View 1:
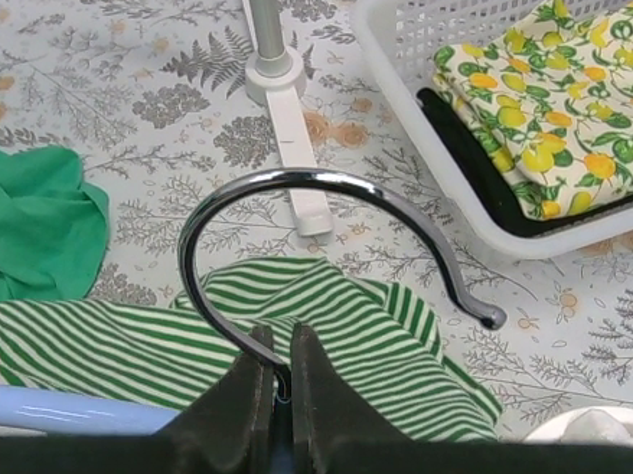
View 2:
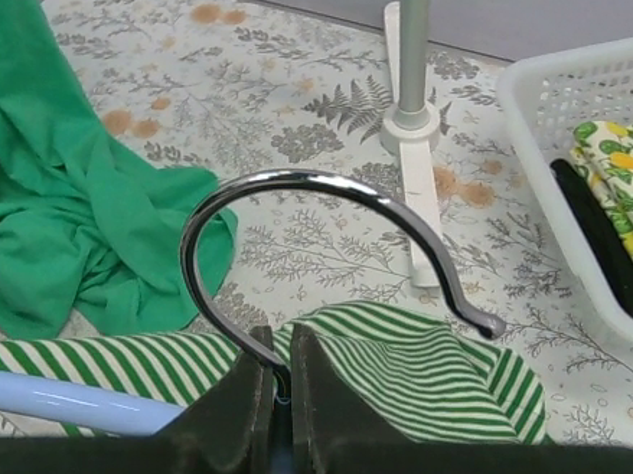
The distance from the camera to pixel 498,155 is 0.572 metres.
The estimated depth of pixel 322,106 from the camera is 0.626 metres.
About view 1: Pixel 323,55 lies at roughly 0.588 metres from the camera.
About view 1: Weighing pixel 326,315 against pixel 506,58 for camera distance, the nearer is pixel 326,315.
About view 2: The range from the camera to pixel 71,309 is 0.503 metres.
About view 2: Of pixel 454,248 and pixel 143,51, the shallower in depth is pixel 454,248.
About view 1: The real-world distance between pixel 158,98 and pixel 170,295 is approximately 0.215 metres.
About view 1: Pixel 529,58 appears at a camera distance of 0.525 metres.
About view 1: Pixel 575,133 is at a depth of 0.447 metres.
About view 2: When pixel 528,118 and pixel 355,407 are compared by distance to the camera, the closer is pixel 355,407.
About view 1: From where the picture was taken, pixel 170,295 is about 0.457 metres away.
